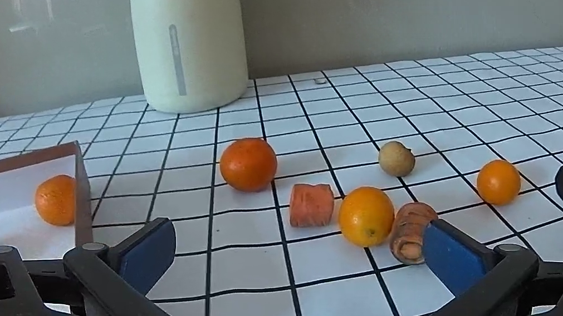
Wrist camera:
Would you mind estimating how wide the beige round fruit near (396, 158) is (inches)? Number only.
1.2
Which is nearer to us in this shot, the yellow-orange fruit near (366, 216) or the beige round fruit near (396, 158)?
yellow-orange fruit
Let me check the distance from the cream thermos jug near (186, 1) to the yellow-orange fruit near (366, 216). Give it in inches. Number only.
12.5
How far away from the viewer does the cream thermos jug sit (inches)? Number only.
17.0
